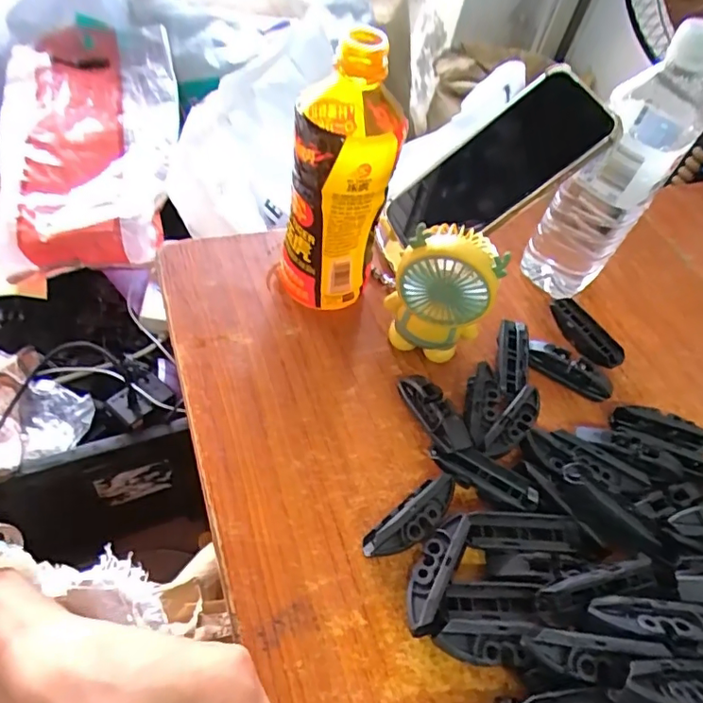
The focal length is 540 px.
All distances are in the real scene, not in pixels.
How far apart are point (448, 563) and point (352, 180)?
235 mm

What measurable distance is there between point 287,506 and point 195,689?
0.456 feet

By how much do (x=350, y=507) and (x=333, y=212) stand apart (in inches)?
7.51

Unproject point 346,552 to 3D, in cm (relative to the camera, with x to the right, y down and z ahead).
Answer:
(-0.3, 11.8, 31.6)

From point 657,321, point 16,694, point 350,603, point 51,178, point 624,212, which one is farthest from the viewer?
point 51,178

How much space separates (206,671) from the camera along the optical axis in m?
0.20

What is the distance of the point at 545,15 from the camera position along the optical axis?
52.49 inches

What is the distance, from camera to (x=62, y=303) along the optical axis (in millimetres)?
809

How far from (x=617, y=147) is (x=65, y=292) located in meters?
0.75

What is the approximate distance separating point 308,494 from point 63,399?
47.8cm

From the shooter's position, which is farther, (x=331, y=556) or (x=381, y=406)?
(x=381, y=406)

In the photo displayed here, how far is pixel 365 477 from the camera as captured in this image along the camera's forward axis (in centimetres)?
34.7

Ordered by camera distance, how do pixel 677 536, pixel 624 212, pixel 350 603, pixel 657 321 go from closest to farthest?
pixel 350 603
pixel 677 536
pixel 624 212
pixel 657 321

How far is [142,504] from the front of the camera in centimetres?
79.9

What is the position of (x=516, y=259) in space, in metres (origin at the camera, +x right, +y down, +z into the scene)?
(0.153, -0.085, 0.496)

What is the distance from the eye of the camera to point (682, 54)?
0.34m

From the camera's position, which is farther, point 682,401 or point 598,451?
point 682,401

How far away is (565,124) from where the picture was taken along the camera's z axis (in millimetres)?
387

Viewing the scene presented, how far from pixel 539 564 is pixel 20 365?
2.178 ft

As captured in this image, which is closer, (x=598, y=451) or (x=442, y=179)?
(x=598, y=451)

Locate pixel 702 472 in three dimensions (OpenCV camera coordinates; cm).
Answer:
(25.1, 8.7, 38.3)

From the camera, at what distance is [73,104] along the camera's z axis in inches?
32.69

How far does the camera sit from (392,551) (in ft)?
1.01
